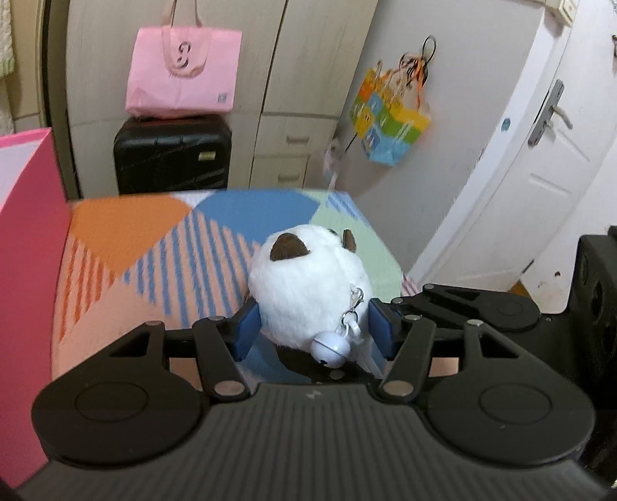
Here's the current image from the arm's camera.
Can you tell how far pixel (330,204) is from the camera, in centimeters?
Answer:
Roughly 38.0 centimeters
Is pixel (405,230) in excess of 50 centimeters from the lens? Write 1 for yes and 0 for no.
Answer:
1
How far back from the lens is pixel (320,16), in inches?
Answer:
Roughly 30.1 inches
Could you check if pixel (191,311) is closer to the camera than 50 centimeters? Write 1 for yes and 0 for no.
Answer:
1
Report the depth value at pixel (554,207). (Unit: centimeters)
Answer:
Roughly 87.9 centimeters
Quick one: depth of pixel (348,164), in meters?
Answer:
Roughly 1.126 meters
